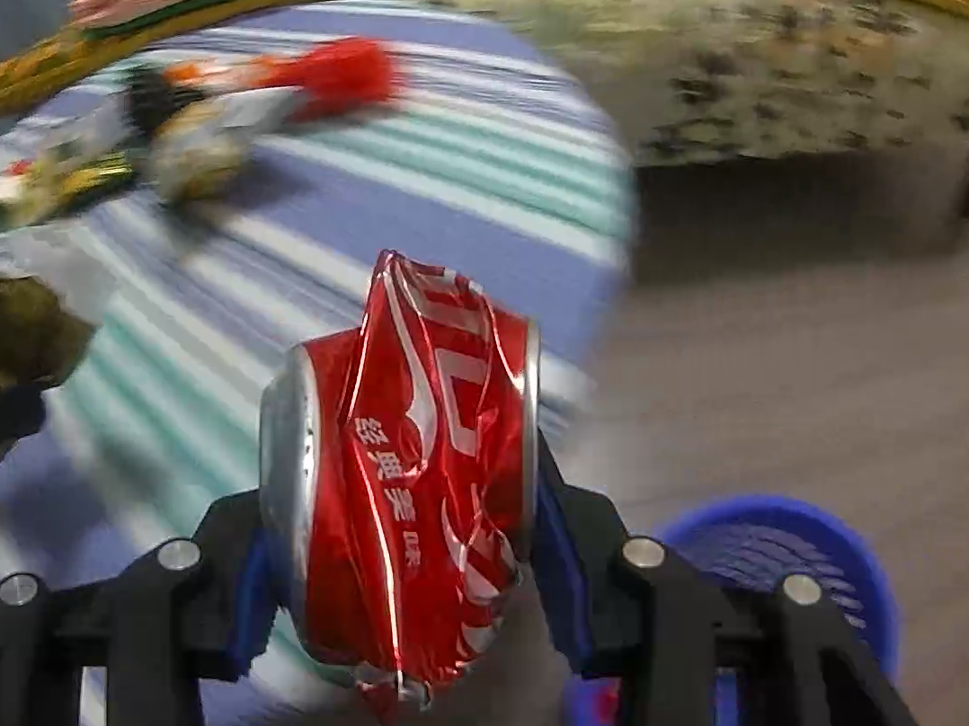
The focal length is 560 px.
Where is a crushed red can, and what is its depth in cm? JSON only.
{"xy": [397, 430], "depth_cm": 8.9}
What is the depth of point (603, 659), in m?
0.061
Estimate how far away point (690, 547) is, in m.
0.377
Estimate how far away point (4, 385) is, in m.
0.144
